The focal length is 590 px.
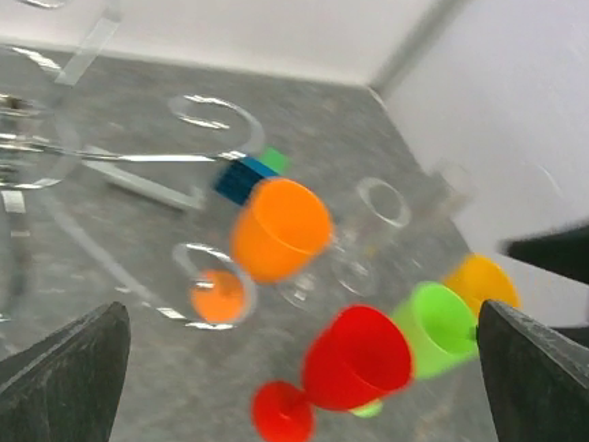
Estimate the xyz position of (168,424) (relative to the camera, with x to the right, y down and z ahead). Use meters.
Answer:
(-0.117, 0.191, 0.547)

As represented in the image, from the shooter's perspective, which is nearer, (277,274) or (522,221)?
(277,274)

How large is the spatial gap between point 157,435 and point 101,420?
445mm

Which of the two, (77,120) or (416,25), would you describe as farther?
(416,25)

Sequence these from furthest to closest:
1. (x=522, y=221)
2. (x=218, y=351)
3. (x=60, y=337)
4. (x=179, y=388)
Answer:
(x=522, y=221) → (x=218, y=351) → (x=179, y=388) → (x=60, y=337)

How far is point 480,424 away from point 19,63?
0.73 m

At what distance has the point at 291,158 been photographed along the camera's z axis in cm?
87.3

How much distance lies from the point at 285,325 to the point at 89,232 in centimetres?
24.1

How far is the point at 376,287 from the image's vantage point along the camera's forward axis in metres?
0.81

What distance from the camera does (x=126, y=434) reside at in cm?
52.3

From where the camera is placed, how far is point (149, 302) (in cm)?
61.5

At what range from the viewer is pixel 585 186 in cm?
86.4

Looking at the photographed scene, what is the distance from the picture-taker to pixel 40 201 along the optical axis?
0.62 metres

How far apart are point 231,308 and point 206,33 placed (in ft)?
1.46

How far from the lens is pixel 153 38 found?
854mm

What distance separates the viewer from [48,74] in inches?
28.86

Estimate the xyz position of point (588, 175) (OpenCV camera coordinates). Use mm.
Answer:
(437, -68, 861)

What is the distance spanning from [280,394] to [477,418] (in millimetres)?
297

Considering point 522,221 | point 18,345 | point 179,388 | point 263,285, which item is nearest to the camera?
point 18,345

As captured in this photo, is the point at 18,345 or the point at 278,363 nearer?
the point at 18,345

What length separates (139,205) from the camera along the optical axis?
26.96 inches

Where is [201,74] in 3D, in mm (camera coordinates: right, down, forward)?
(-138, -217, 888)

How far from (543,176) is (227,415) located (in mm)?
625
